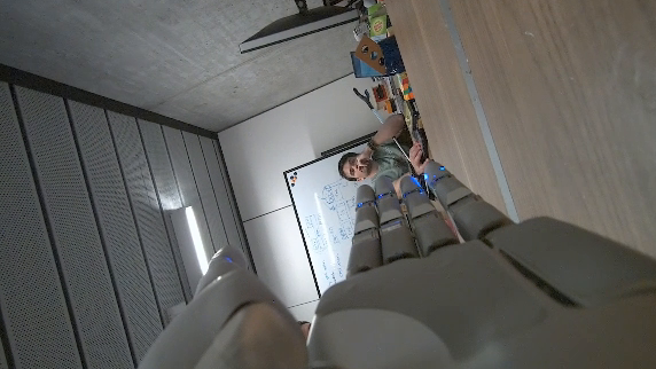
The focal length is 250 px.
Query: Find the distance between pixel <274, 254> and the camera. (Unit: m) Leave out the unit.
Result: 2.51
Query: depth from camera for pixel <390, 44>
(Unit: m) Leave out the unit.
Result: 0.71
Query: How far back from the lens is pixel <266, 175> in m? Leave out the unit.
Result: 2.56
Query: Pixel <229, 165> closer than pixel <560, 0>? Yes or no?
Result: No.
Query: How far into the scene is pixel <218, 116>, counting from the camera in m? Leave out the unit.
Result: 2.39
